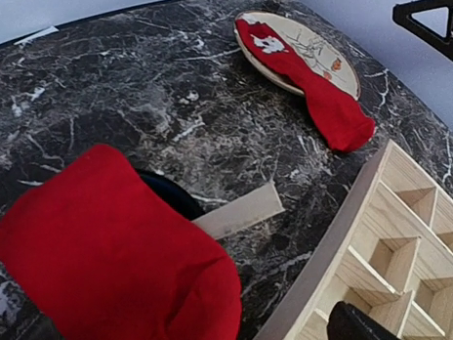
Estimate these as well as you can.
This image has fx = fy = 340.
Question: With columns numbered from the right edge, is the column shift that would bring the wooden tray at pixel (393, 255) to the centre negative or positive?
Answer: Positive.

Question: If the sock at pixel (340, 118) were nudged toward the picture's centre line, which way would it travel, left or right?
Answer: Left.

